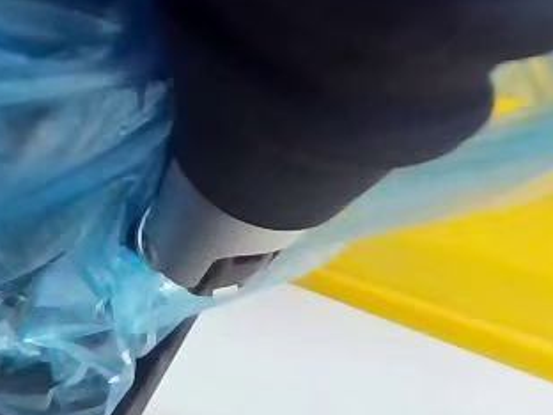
what depth is the spot at column 275, row 29 at
Measure in metres. Tell me briefly. The camera is 0.069 m from the spot at column 275, row 29.
Would you say the spot at column 204, row 160 or the spot at column 335, row 38 is farther from the camera? Tell me briefly. The spot at column 204, row 160 is farther.
Tell me how far into the scene the spot at column 527, row 15 sits, measured from the camera. Measure in metres. Tell me briefly. Maybe 0.074 m.
The spot at column 298, row 140 or the spot at column 211, row 224: which one is farther away from the camera? Tell me briefly. The farther one is the spot at column 211, row 224.
What's the range from the camera to the spot at column 337, row 25 (metres)? Tell me briefly. About 0.066 m from the camera.
How far is the spot at column 211, row 224 from the spot at column 527, row 15 (metres)? Tell me briefly. Best guess: 0.063 m.
How far is the spot at column 298, row 140 from the spot at column 275, row 29 (metres)? Tell me briefly. The distance is about 0.021 m.
